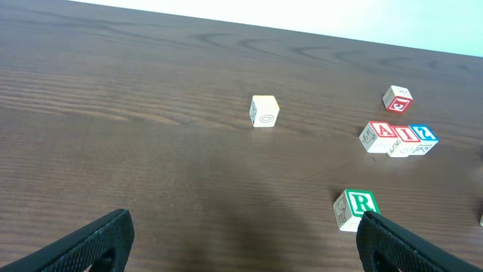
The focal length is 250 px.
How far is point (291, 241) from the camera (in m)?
0.229
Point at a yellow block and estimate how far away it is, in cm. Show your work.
Position in the image: (264, 110)
Endpoints: (264, 95), (264, 127)
Size in the image = 127 - 95 = 32 px
Physical size ≈ 4.2 cm
Depth = focal length · physical size / size in the image = 250 · 4.2 / 32 = 32.8 cm
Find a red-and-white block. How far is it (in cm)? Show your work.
Position in the image: (398, 99)
Endpoints: (389, 110), (405, 87)
Size in the image = √((405 - 389)² + (110 - 87)²) = 28 px
Physical size ≈ 4.6 cm
Depth = focal length · physical size / size in the image = 250 · 4.6 / 28 = 41.1 cm
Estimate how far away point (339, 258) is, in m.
0.224
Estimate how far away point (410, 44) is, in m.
0.646
